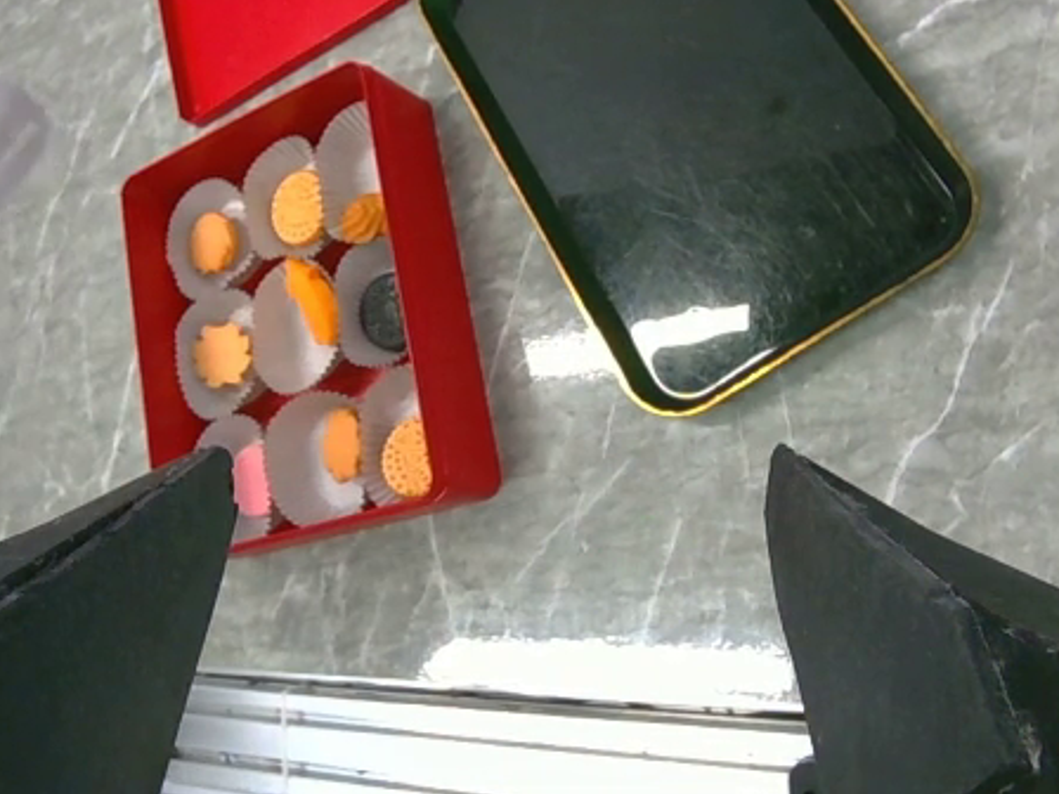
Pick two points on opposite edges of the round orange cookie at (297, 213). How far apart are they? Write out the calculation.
Physical size ≈ 4.5 cm
Endpoints: (297, 173), (297, 244)
Size in the image = 244 − 173 = 71 px
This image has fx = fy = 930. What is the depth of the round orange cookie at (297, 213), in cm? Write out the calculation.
Distance = focal length × physical size ÷ size in the image = 930 × 4.5 ÷ 71 = 58.9 cm
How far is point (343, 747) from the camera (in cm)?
54.1
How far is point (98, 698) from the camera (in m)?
0.103
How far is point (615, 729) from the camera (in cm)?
46.6
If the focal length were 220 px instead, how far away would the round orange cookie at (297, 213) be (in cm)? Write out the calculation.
Distance = focal length × physical size ÷ size in the image = 220 × 4.5 ÷ 71 = 13.9 cm
